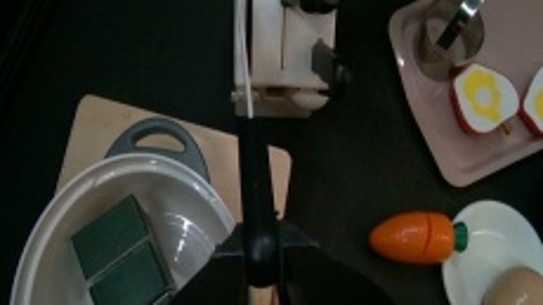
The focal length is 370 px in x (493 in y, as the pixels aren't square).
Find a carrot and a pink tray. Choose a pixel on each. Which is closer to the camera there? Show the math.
Carrot: at (414, 237), depth: about 30.8 cm
Pink tray: at (518, 13), depth: about 36.9 cm
Compare the depths: 30.8 < 36.9
Closer: carrot
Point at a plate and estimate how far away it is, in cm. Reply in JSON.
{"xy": [501, 239], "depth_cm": 33.2}
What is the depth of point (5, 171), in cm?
34.8
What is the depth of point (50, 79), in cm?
36.2
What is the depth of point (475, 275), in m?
0.325
